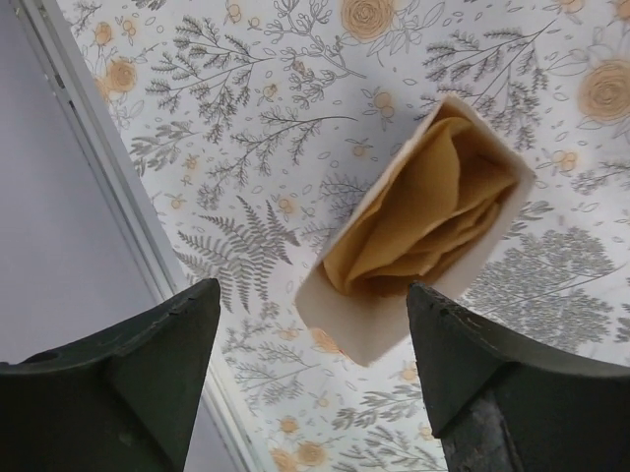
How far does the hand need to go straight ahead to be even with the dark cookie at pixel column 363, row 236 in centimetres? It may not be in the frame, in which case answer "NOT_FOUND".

NOT_FOUND

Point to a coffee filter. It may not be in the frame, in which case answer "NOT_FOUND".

column 426, row 219

